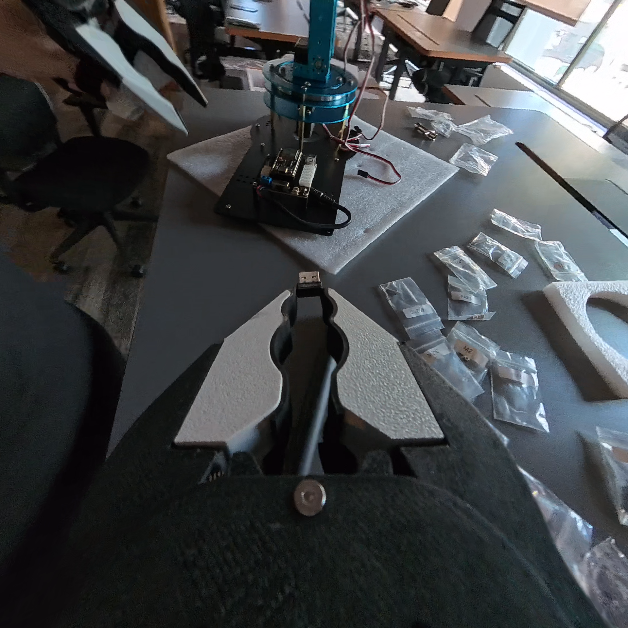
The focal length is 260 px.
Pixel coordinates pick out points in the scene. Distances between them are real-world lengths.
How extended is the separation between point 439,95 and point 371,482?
304.9cm

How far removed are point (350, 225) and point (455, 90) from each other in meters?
2.218

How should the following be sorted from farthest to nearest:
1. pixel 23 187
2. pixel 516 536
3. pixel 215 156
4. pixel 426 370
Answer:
pixel 23 187
pixel 215 156
pixel 426 370
pixel 516 536

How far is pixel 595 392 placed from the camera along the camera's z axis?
8.83 inches

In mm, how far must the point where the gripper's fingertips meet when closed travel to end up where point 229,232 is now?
170

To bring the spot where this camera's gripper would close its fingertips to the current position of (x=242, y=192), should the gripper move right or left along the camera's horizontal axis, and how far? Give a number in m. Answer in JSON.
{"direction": "left", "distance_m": 0.080}

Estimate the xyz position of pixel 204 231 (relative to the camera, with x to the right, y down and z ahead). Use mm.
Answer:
(-114, -86, 276)

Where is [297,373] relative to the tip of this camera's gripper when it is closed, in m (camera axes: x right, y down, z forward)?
(-0.012, 0.059, 0.052)

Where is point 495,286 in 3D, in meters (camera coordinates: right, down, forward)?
(0.194, -0.030, 0.281)

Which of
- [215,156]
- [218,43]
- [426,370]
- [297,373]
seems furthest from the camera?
[218,43]

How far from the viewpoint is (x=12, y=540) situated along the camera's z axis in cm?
15.0

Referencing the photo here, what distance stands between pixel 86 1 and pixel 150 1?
10.898ft

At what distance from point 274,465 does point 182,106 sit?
527mm

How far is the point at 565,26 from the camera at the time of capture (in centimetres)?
295.3

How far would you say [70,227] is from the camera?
1.606m

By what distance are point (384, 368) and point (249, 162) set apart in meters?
0.346

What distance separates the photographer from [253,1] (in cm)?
211.6

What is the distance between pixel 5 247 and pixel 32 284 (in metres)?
1.997

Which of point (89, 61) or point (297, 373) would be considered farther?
point (89, 61)

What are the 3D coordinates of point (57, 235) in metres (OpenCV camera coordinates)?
(-1.533, -0.472, 1.576)

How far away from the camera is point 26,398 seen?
0.177m

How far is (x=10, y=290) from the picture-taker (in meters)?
0.195

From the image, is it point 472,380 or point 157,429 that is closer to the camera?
point 157,429

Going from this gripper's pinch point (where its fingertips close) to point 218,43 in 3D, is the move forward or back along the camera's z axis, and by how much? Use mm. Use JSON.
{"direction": "forward", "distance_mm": 1743}

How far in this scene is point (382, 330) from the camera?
0.101 metres

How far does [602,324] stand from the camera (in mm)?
267

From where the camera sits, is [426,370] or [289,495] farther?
[426,370]
